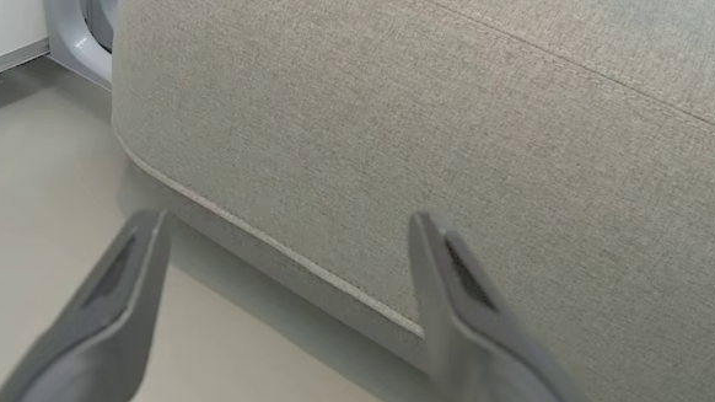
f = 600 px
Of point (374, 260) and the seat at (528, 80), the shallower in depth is the seat at (528, 80).
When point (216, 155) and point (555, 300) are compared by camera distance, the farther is point (216, 155).
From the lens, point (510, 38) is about 35.1 cm away.
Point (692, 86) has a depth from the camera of 34.0 cm.
